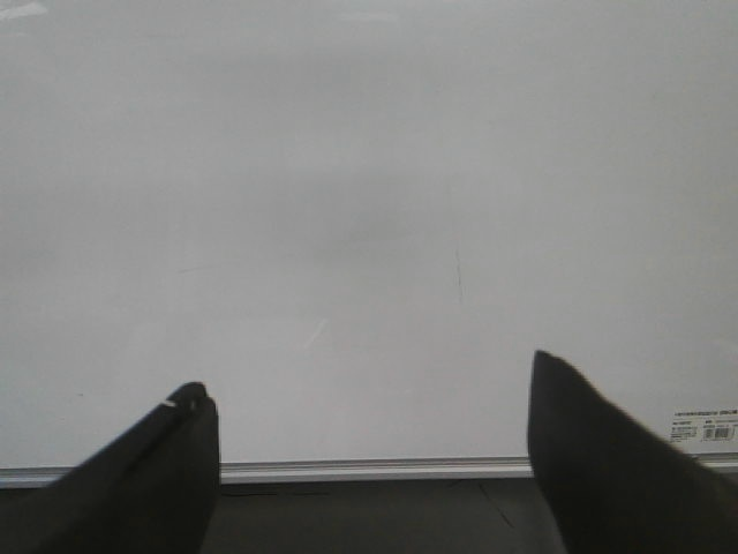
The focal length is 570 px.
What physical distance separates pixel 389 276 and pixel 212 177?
125mm

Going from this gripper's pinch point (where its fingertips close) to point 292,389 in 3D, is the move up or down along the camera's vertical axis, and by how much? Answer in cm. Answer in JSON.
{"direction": "down", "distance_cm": 5.6}

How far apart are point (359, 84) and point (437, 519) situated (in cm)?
91.2

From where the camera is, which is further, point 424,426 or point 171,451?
point 424,426

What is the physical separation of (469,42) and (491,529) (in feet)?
3.06

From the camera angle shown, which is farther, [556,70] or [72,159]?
[72,159]

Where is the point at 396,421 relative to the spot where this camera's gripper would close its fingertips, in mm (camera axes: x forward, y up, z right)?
(291, -81, 19)

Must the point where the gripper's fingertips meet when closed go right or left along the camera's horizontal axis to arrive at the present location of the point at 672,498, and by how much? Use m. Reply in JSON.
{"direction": "right", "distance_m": 0.035}

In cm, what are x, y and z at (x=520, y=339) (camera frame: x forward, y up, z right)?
(38.1, -5.1, 10.4)

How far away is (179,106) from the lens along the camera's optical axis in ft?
1.07

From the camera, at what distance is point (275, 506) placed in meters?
1.06

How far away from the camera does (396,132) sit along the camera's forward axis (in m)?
0.33

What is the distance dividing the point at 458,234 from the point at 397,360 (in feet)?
0.32

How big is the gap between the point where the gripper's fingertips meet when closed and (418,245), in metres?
0.25

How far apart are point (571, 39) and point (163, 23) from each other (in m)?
0.22

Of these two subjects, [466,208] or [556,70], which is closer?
[556,70]

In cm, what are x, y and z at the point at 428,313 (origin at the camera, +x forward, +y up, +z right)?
(37.4, -3.3, 4.2)

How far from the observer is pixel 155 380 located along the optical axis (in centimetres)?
39.6

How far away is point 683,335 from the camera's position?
0.38 m

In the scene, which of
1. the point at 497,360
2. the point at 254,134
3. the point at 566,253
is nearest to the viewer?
the point at 254,134

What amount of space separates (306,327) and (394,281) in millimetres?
68

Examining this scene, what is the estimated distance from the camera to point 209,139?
1.092ft

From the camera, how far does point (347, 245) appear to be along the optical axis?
0.36 metres

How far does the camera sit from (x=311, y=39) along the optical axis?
312mm

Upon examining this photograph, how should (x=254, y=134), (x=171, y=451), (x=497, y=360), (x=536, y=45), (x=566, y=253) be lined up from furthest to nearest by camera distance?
(x=497, y=360) → (x=566, y=253) → (x=254, y=134) → (x=536, y=45) → (x=171, y=451)

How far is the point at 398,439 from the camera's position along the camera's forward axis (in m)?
0.41

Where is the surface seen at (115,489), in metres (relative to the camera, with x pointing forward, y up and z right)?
(0.075, -0.030, -0.033)
